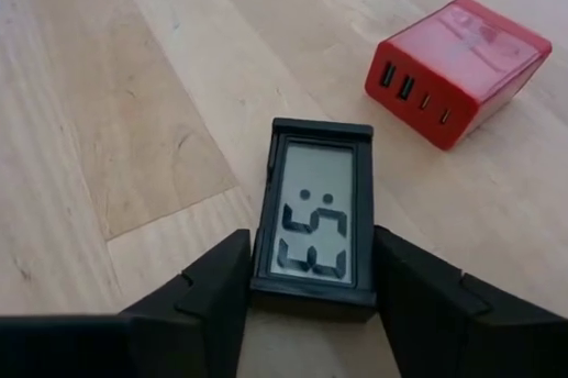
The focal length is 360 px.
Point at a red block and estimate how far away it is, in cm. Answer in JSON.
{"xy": [458, 68], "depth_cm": 12.8}
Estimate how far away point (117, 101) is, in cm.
14.5
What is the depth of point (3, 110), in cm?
13.9
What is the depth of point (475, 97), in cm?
12.2
